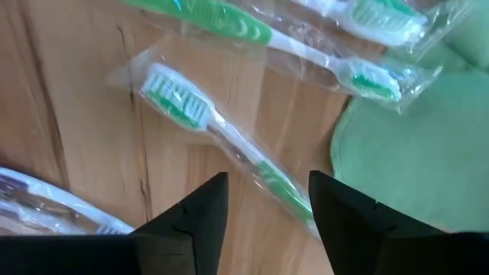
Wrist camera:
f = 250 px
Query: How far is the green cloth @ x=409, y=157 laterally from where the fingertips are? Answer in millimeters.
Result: Approximately 75 mm right.
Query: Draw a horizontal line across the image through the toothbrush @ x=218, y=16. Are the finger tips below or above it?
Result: The finger tips appear below the toothbrush @ x=218, y=16 in the image.
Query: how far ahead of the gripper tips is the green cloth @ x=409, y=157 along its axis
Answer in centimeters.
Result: About 2.3 cm, forward only.
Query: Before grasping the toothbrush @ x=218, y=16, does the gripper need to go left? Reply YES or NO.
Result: YES
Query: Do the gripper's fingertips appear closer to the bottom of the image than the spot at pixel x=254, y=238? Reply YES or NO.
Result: NO.
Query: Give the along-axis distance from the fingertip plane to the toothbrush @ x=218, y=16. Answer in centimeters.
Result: Approximately 0.6 cm.
